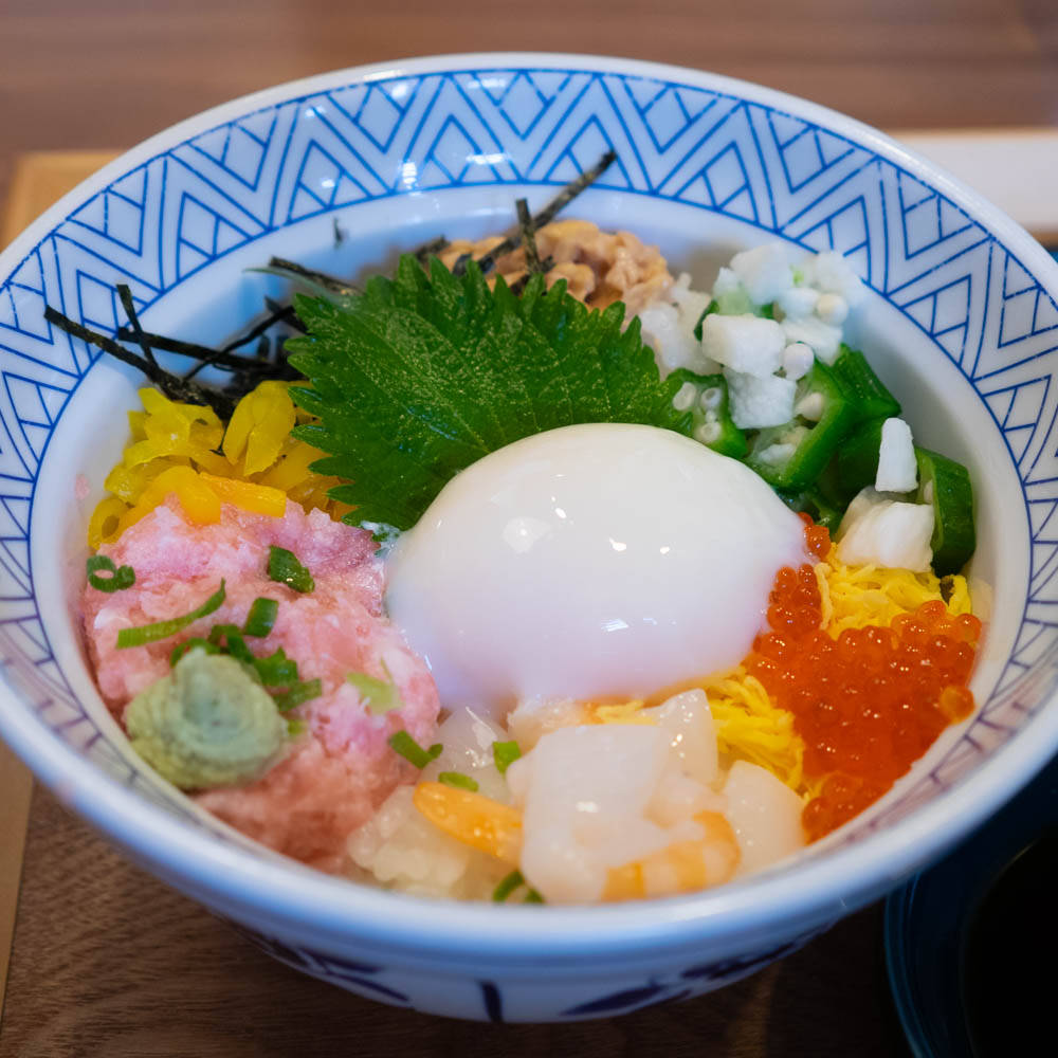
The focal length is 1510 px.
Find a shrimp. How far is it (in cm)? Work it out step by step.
Pixel: (679, 864)
Edge pixels: (603, 896), (736, 840)
Size in the image = sqrt((736 - 603)^2 + (896 - 840)^2) = 144 px
Real size ≈ 1.6 cm
Depth = focal length * real size / size in the image = 1510 * 1.6 / 144 = 16.8 cm
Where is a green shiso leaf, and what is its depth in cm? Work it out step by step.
Pixel: (456, 379)
Edge pixels: (301, 404), (646, 347)
Size in the image = sqrt((646 - 301)^2 + (404 - 347)^2) = 350 px
Real size ≈ 5.3 cm
Depth = focal length * real size / size in the image = 1510 * 5.3 / 350 = 22.9 cm
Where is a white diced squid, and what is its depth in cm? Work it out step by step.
Pixel: (587, 806)
Edge pixels: (545, 897), (627, 724)
Size in the image = sqrt((627 - 545)^2 + (897 - 724)^2) = 191 px
Real size ≈ 2.2 cm
Depth = focal length * real size / size in the image = 1510 * 2.2 / 191 = 17.4 cm
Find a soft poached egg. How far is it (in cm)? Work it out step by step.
Pixel: (589, 566)
Edge pixels: (389, 607), (802, 525)
Size in the image = sqrt((802 - 389)^2 + (607 - 525)^2) = 421 px
Real size ≈ 5.8 cm
Depth = focal length * real size / size in the image = 1510 * 5.8 / 421 = 20.8 cm
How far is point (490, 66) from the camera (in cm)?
24.2
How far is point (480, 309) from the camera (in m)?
0.229
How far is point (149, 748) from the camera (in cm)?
17.3
